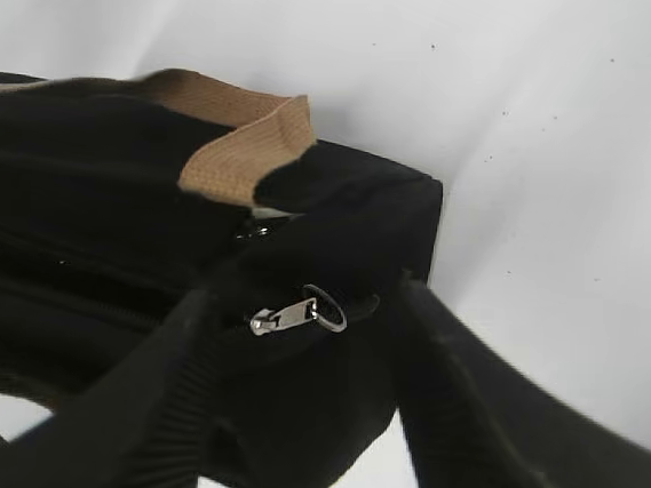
I want to know how far the spot at x=468, y=282 is from the camera. (in cm) Leave out the unit.
33.8
camera to the spot at x=326, y=93 distance pls
(in cm) Leave out the unit.
35.2
please estimate depth for the spot at x=614, y=343
(in cm) Leave out the unit.
32.1
